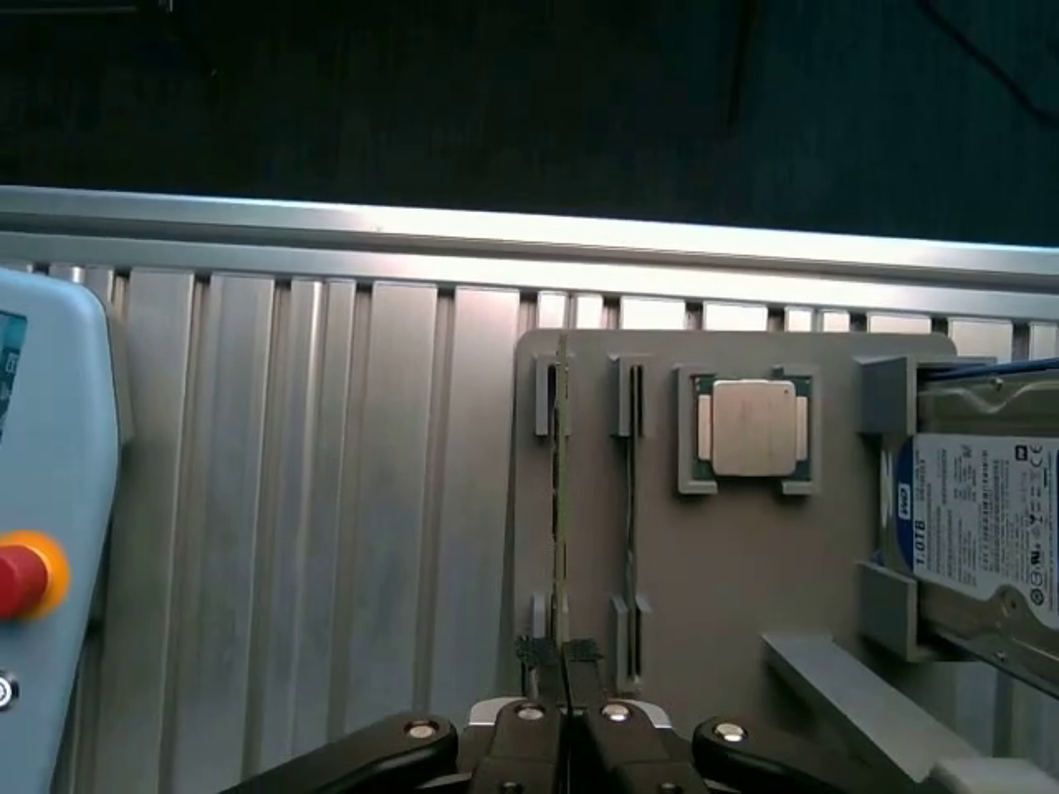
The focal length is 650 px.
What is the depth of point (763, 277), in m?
0.32
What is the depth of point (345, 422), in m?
0.31
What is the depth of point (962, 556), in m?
0.24
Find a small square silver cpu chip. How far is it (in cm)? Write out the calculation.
Position in the image: (755, 417)
Edge pixels: (752, 381), (752, 475)
Apparent size = 475 - 381 = 94 px
Physical size: about 4.2 cm
Depth = focal length * physical size / apparent size = 650 * 4.2 / 94 = 29.0 cm
